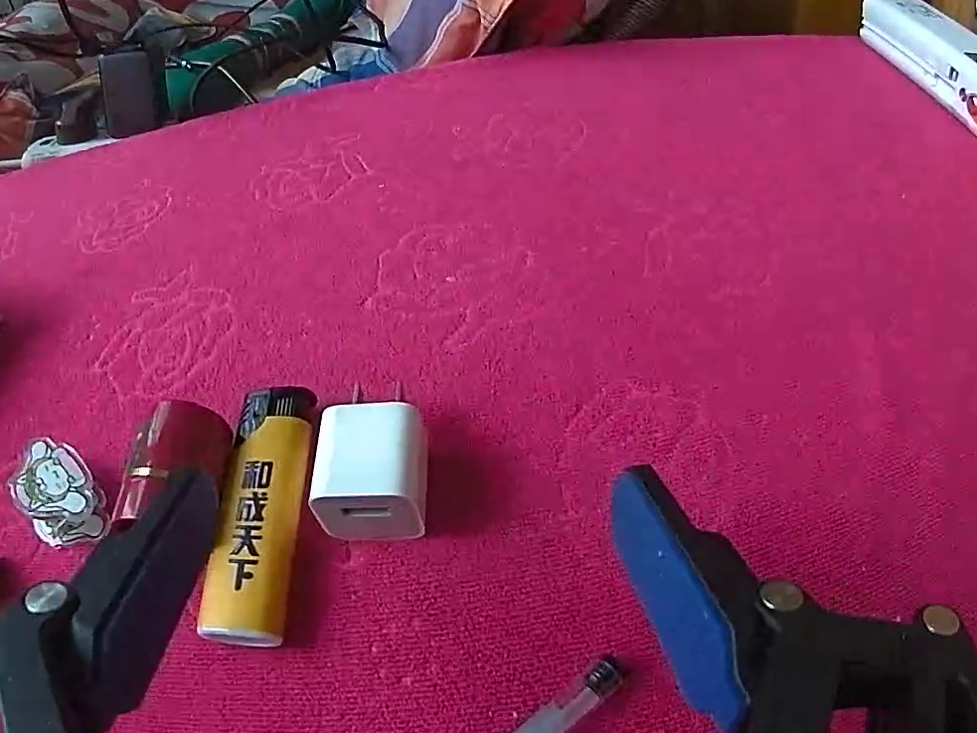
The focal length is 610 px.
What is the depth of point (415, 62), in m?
0.391
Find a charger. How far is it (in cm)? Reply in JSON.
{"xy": [367, 483], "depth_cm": 14.2}
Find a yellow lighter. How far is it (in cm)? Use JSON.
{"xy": [261, 501], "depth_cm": 15.6}
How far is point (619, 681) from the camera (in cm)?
11.4
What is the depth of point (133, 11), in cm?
63.8
